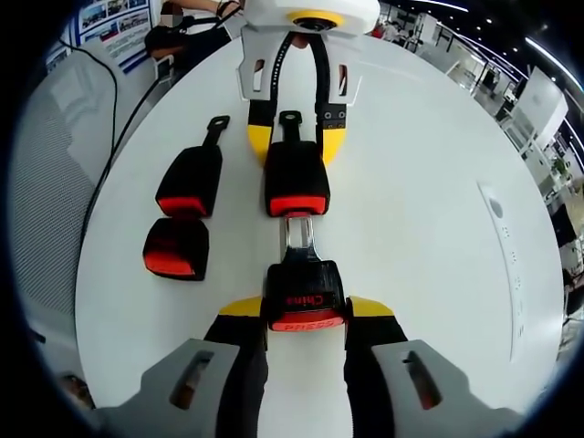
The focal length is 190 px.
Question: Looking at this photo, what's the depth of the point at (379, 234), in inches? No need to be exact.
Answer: about 6 in

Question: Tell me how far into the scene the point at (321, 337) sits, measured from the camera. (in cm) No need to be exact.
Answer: about 12 cm

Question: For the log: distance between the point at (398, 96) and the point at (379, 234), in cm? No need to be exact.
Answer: about 31 cm

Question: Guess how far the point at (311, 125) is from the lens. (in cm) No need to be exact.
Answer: about 22 cm

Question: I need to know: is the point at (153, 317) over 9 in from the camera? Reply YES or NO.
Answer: NO

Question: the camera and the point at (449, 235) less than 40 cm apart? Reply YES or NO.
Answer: YES

